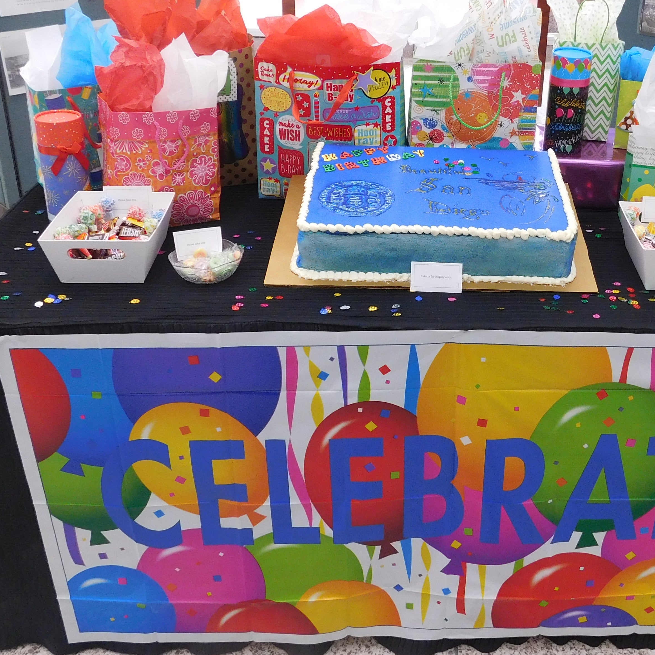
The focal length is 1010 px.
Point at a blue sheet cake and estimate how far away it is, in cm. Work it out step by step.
Pixel: (435, 215)
Edge pixels: (302, 212), (574, 220)
Apparent size = √((574 - 302)² + (220 - 212)²) = 272 px
True size ≈ 45.9 cm
Distance from the camera = focal length × true size / apparent size = 1010 × 45.9 / 272 = 170.4 cm
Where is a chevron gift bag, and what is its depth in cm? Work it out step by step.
Pixel: (602, 89)
Edge pixels: (597, 140), (609, 43)
Apparent size = √((609 - 597)² + (140 - 43)²) = 98 px
True size ≈ 19.3 cm
Distance from the camera = focal length × true size / apparent size = 1010 × 19.3 / 98 = 198.9 cm
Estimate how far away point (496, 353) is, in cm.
164.7
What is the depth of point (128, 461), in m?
1.69
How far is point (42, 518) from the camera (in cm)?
172.7
